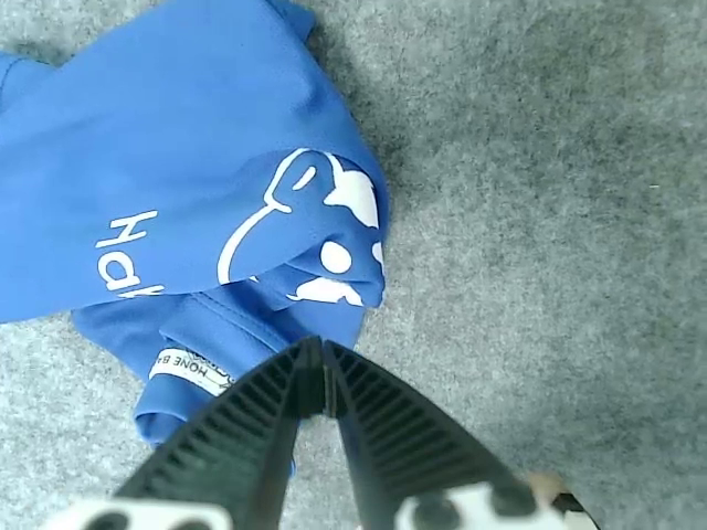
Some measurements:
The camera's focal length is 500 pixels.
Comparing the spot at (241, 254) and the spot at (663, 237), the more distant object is the spot at (663, 237).
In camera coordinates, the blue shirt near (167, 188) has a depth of 7.1 inches.
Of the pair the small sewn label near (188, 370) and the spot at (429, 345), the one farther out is the spot at (429, 345).
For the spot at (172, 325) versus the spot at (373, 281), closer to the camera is the spot at (373, 281).
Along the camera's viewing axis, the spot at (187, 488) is 3.2 inches out.
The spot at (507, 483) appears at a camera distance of 3.1 inches.
